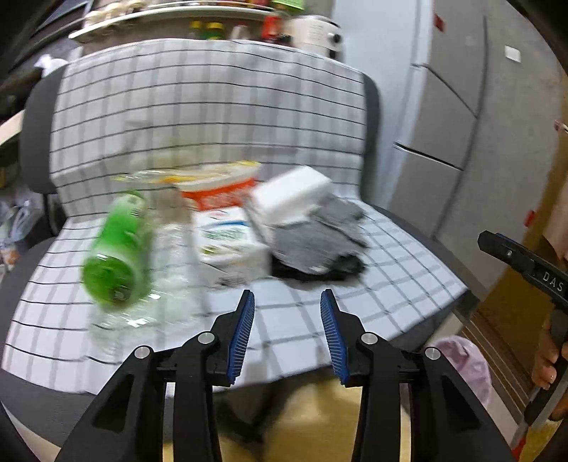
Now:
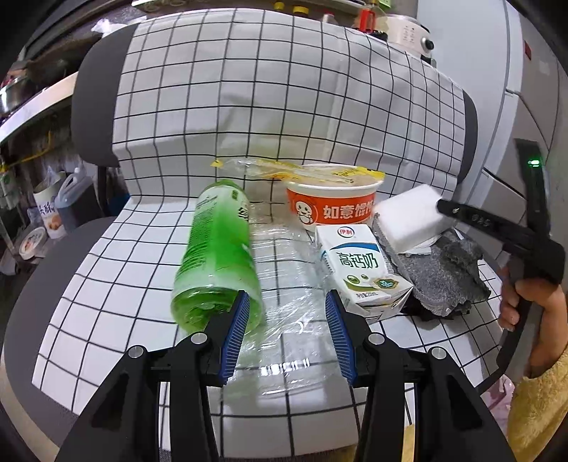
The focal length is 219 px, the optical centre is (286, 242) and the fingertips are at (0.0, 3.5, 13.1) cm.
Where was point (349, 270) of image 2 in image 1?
[210, 242]
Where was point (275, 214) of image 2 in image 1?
[177, 215]
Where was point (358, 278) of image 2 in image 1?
[217, 246]
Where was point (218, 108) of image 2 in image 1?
[125, 133]
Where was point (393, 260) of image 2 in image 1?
[261, 231]
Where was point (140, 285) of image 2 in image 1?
[74, 281]
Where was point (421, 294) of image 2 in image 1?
[282, 254]
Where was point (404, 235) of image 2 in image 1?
[273, 208]
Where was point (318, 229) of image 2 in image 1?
[197, 217]
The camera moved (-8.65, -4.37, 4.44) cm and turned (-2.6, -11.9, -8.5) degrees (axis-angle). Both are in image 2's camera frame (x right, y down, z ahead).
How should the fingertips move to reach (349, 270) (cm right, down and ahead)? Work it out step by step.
Same point in image 1: (210, 242)
Lens distortion: small
Without the rotation = (210, 242) rotated by (2.6, 11.9, 8.5) degrees = (259, 225)
Parallax in x = 259 − 349 = -90 px
Pixels from centre = 259 − 286 = -27 px
Depth = (focal length × move right − pixels from centre × move ahead) / parallax = (219 × (-8.65) − (-27) × 4.44) / (-90) = (-1894.35 − (-119.88)) / (-90) = -1774.47 / (-90) = 19.7 cm
Right of the camera ≈ 5.9 cm
Down from the camera ≈ 2.6 cm
From the fingertips = (right, down, depth) − fingertips = (5.9, 2.6, 19.7) − (0.0, 3.5, 13.1) = (5.9, -0.9, 6.6) cm
Between the fingers? no
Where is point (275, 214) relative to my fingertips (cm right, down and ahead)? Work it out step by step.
Same point in image 1: (177, 215)
Lens distortion: too large to triangulate
Depth ≈ 32.3 cm
Right of the camera = (x − centre x) × depth / focal length = (275 − 286) × 32.3 / 219 = -1.6 cm
Down from the camera = (y − centre y) × depth / focal length = (214 − 242) × 32.3 / 219 = -4.1 cm
From the fingertips = (right, down, depth) − fingertips = (-1.6, -4.1, 32.3) − (0.0, 3.5, 13.1) = (-1.6, -7.6, 19.2) cm
Between the fingers? no
